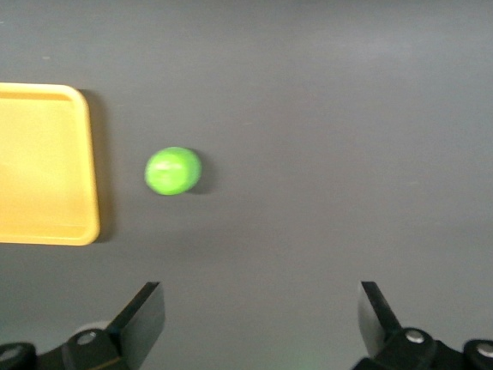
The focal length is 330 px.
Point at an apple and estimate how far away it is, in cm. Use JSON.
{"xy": [172, 170], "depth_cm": 48.8}
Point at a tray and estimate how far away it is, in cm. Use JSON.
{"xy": [43, 166], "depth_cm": 56.0}
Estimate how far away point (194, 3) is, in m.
0.50
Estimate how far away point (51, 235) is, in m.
0.57
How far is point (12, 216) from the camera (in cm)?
58.1
